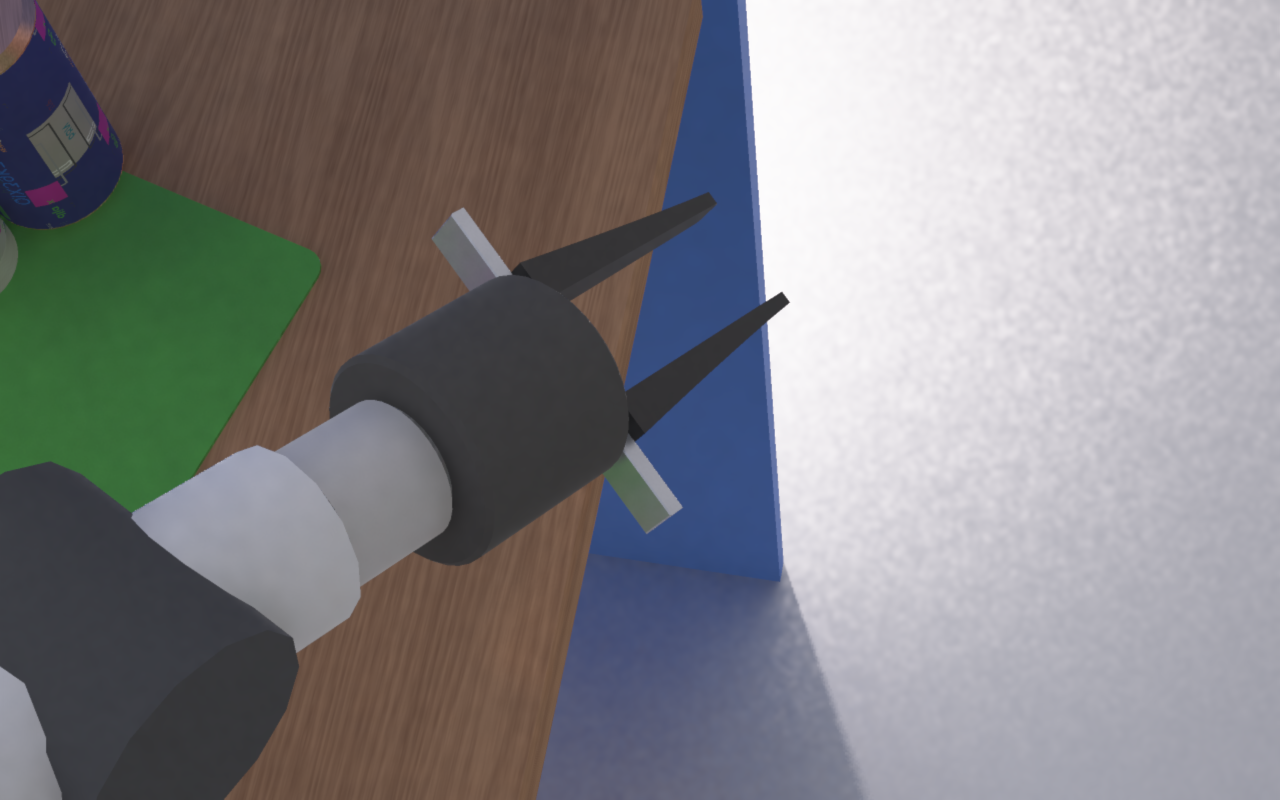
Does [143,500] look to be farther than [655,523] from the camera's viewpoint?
Yes

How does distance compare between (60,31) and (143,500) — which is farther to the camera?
(60,31)

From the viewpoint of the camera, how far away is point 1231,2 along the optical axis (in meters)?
2.037

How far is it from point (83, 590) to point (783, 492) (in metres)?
1.389

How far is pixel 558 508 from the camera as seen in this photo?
84.3 centimetres

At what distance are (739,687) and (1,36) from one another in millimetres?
1099

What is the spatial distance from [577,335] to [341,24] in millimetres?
419

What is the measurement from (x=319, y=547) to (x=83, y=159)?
1.376ft

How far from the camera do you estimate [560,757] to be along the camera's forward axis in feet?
5.789

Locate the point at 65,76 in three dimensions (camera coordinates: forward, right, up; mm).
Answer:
(860, -250, 141)

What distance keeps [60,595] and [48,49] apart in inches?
16.47

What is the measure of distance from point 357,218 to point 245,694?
0.433m

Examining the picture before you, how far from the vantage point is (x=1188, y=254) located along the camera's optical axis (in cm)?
191.9

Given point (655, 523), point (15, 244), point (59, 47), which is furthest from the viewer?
point (15, 244)

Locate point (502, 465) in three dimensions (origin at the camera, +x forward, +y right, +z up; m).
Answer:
(0.570, -0.040, -0.019)

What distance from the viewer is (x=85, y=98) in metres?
0.883

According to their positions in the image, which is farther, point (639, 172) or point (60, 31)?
point (60, 31)

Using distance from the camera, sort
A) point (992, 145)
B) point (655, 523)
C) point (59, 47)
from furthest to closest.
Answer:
1. point (992, 145)
2. point (59, 47)
3. point (655, 523)

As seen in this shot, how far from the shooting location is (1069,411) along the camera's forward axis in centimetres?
186.1

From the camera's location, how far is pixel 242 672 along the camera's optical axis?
503mm

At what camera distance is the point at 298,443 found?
0.563 metres

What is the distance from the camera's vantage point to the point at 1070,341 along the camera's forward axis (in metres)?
1.892

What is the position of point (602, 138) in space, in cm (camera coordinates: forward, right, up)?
(92.0, -1.7, 12.2)
